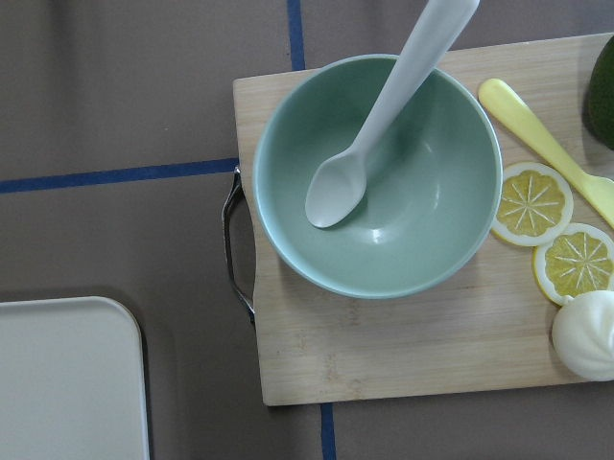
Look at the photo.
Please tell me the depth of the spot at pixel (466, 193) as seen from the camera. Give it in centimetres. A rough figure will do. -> 26 centimeters
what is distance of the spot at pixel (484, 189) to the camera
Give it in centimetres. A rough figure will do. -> 25 centimeters
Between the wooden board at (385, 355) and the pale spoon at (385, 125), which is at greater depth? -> The wooden board
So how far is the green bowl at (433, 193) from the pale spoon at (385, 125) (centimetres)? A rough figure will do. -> 6 centimeters
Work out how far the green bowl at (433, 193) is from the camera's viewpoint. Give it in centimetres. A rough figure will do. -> 28 centimeters
